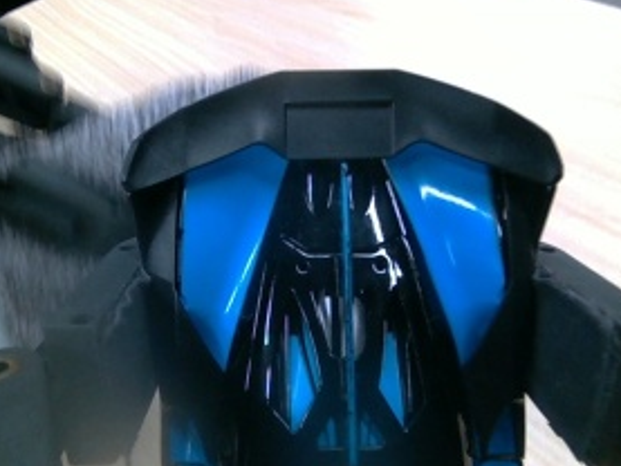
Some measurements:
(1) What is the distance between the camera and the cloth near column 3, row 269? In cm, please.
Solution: approximately 12.5 cm
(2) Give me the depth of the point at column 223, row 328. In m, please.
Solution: approximately 0.076 m
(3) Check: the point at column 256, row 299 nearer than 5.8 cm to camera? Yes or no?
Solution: no
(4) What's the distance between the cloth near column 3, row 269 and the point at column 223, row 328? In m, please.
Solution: approximately 0.085 m
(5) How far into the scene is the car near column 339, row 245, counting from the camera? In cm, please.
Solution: approximately 7.7 cm
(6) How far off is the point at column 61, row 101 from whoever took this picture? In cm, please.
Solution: approximately 14.9 cm
